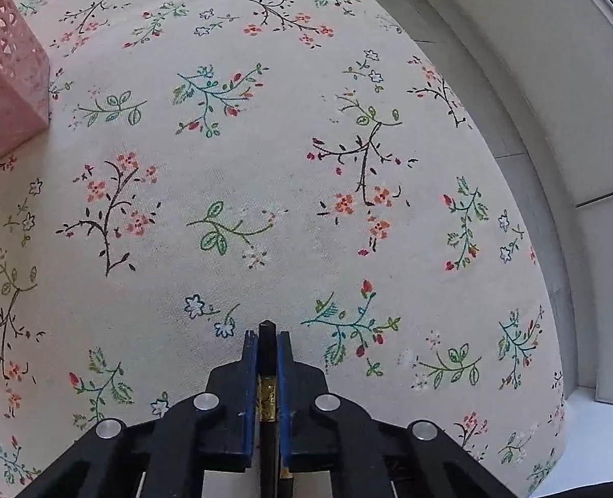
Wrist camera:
Q1. Tell me if the floral tablecloth at 248,178 is nearer to the camera than 7 in. Return a boolean.
A1. True

Q2. Along the viewing direction, how far away is the spot at 277,324 in inches?
A2. 4.9 in

Q3. What depth would a depth sensor at the camera report for the spot at 237,404 in inches?
A3. 3.0 in

Q4. Next, the distance between the floral tablecloth at 248,178 and the spot at 421,59. [inches]
A4. 5.8 in

